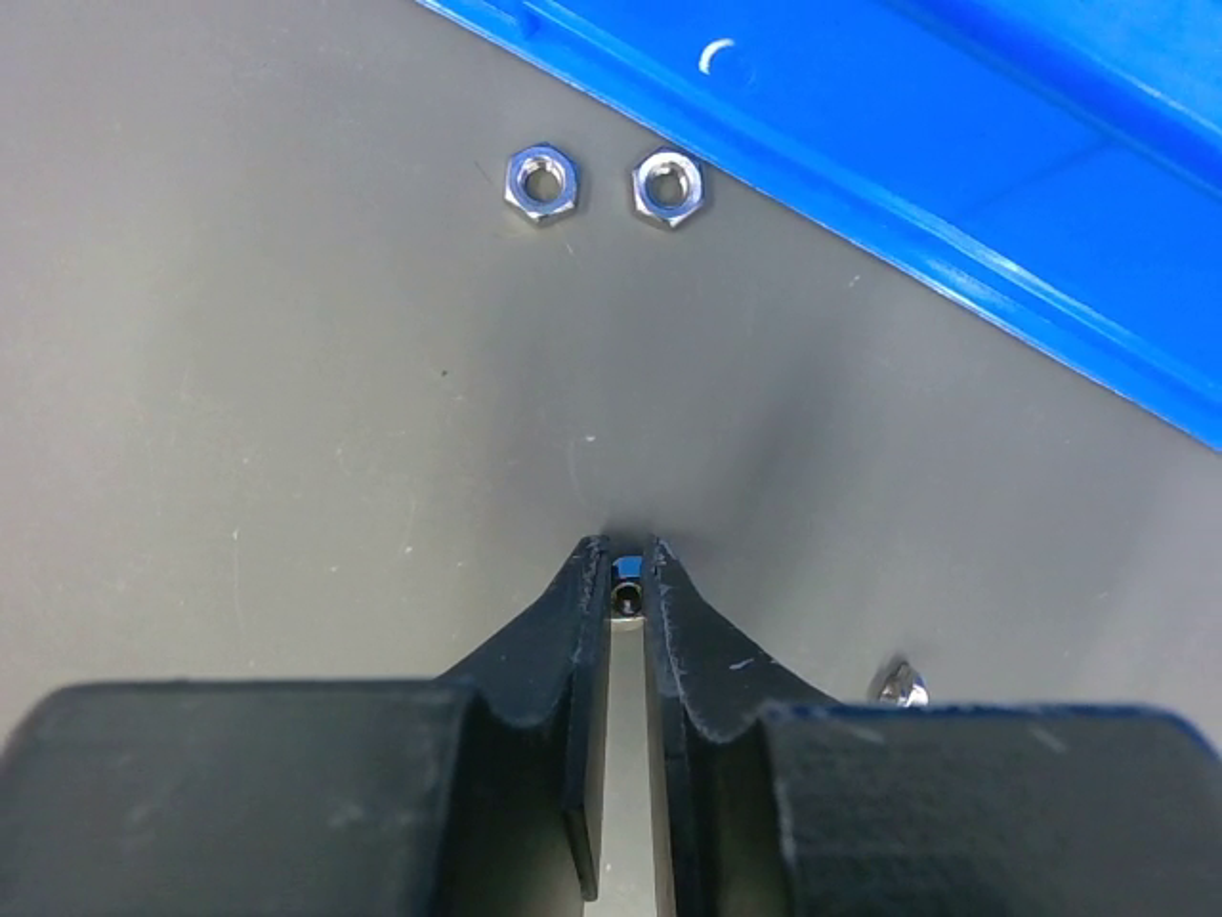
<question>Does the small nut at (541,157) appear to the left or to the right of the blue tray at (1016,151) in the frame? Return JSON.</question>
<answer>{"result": "left"}</answer>
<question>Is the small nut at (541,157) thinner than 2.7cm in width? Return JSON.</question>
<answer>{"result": true}</answer>
